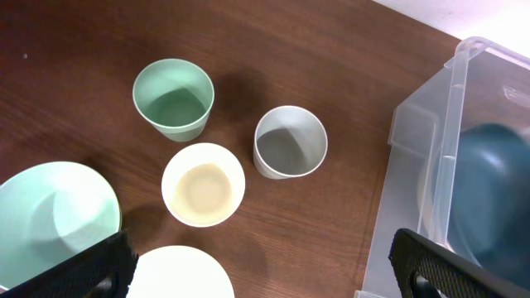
Could you tell me how far to the left or right the container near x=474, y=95 is from the fingers? A rough figure will do. Answer in a sentence.
The horizontal offset in the image from the tool tip to the container is 28 centimeters to the right.
How far forward is the pale green cup near x=174, y=86, measured from the fingertips along where the gripper points? A rough figure will do. Answer in a sentence.
The forward offset of the pale green cup near x=174, y=86 from the gripper's fingertips along the gripper's pointing direction is 24 centimeters.
Gripper needs to go left or right to reach the pale green cup near x=174, y=86? Answer in a sentence.
To reach the pale green cup near x=174, y=86, the hand has to go left.
Along the gripper's pointing direction, how far is the fingertip plane from the container? A rough figure will do. Answer in a sentence.
Along the tool axis, the container sits beyond the tool tip by 28 centimeters.
